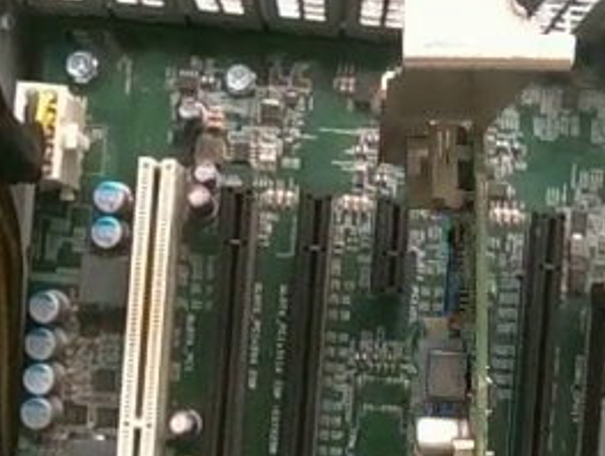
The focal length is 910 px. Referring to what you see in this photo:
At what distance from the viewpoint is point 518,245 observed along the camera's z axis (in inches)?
9.51

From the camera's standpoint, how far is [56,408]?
23.8 centimetres

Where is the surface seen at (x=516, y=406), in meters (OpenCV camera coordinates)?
(0.057, 0.048, 0.236)

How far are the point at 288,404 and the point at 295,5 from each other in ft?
0.328

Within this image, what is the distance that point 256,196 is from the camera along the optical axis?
0.799 ft

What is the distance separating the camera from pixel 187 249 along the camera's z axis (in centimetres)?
24.3

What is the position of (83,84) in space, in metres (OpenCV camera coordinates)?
(-0.057, -0.037, 0.249)

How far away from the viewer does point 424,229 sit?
243 millimetres

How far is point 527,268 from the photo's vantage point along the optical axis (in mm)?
237

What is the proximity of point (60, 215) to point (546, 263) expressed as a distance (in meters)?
0.129

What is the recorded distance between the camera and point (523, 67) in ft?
0.386

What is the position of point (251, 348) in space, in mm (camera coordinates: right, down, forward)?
(-13, 32, 241)

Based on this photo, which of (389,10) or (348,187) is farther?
(348,187)

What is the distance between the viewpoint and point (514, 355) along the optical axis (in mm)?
238

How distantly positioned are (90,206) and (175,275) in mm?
29

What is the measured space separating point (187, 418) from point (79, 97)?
0.089m

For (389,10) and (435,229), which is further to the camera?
(435,229)

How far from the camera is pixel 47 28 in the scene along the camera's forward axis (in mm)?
250

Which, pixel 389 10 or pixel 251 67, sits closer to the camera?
pixel 389 10

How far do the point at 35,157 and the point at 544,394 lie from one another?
13.8 cm
